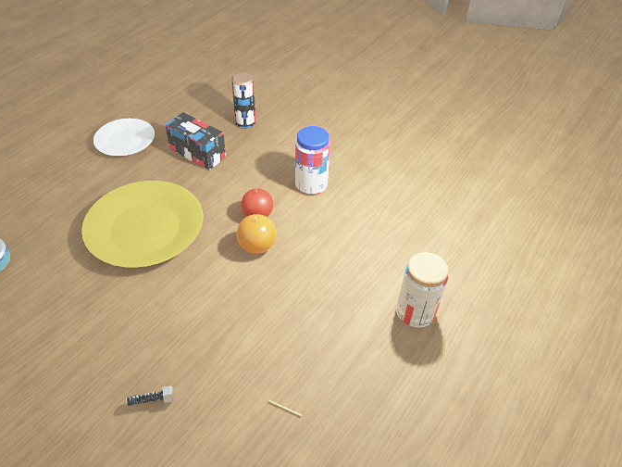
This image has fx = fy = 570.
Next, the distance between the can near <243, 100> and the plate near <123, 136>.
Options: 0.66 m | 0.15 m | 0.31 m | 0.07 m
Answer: 0.31 m
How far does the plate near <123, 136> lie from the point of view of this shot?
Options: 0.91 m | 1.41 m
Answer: 1.41 m
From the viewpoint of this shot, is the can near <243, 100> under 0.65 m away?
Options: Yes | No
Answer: No
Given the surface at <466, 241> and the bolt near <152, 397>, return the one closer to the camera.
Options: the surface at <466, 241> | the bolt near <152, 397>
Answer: the bolt near <152, 397>
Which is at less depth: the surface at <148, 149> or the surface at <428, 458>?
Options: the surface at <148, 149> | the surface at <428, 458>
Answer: the surface at <428, 458>
